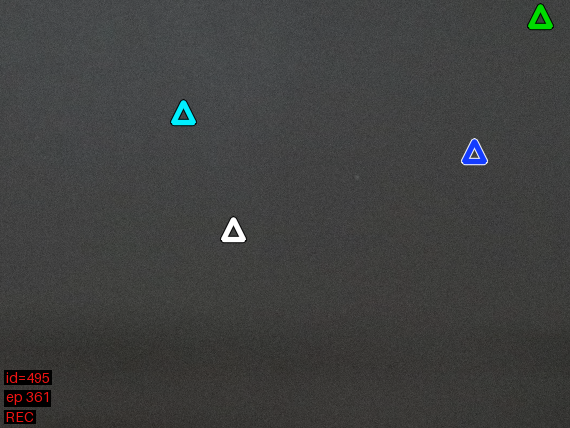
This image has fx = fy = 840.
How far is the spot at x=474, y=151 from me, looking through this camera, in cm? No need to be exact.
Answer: Roughly 59 centimetres
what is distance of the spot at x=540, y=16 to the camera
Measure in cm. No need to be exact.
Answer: Roughly 59 centimetres
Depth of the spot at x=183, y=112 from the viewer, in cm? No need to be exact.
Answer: Roughly 56 centimetres
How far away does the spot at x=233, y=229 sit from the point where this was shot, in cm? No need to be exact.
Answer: Roughly 57 centimetres
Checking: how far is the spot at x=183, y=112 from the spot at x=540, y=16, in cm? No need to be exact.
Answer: Roughly 25 centimetres
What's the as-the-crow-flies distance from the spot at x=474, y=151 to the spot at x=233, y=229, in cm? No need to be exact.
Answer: Roughly 17 centimetres
